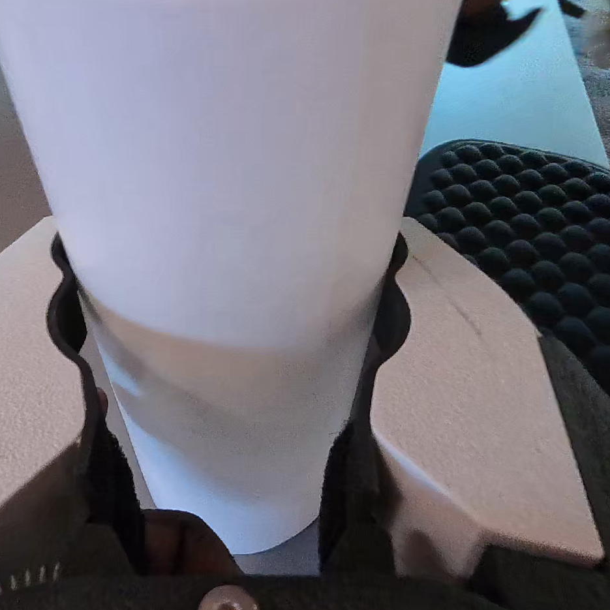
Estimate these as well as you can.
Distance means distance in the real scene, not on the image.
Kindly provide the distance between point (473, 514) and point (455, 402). 17 millimeters
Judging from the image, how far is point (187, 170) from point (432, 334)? 50 millimeters
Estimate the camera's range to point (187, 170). 65 millimeters
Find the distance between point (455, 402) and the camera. 81 millimeters
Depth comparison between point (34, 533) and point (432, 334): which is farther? point (432, 334)
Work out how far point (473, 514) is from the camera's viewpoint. 68 millimeters
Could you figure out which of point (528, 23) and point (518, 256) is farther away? point (518, 256)
